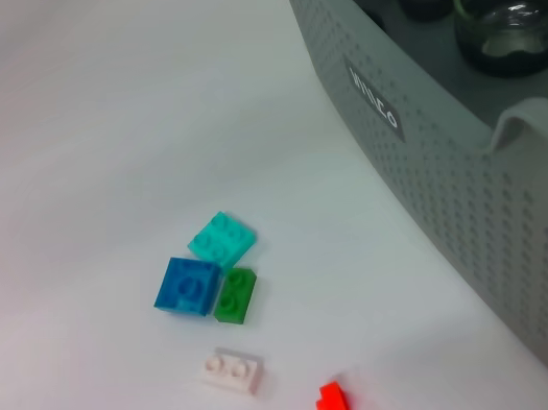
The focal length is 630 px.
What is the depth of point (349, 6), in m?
0.266
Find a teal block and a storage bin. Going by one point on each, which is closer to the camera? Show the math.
Teal block: pixel (224, 240), depth ≈ 39.3 cm
Storage bin: pixel (526, 198), depth ≈ 20.4 cm
Comparison: 20.4 < 39.3
Closer: storage bin
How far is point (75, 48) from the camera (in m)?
0.575
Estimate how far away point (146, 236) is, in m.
0.423
